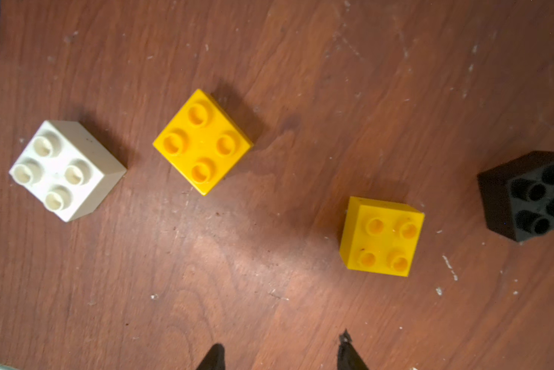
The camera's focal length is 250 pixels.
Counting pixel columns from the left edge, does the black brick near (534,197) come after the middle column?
Yes

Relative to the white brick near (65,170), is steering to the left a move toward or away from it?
Toward

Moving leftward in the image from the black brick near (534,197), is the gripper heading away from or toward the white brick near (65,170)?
Toward

